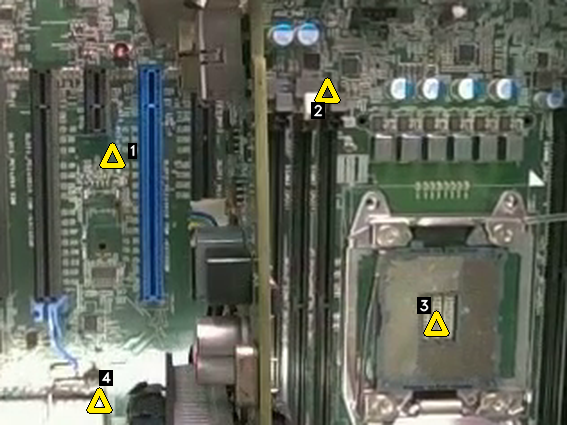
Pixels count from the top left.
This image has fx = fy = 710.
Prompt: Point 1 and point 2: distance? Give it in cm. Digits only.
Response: 8.8

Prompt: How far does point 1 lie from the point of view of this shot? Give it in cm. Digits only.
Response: 26.9

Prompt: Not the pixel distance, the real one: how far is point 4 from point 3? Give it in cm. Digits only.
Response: 14.0

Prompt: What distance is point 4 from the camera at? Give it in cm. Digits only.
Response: 27.7

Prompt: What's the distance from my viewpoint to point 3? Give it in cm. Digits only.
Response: 30.0

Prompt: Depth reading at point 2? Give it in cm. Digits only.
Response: 28.1

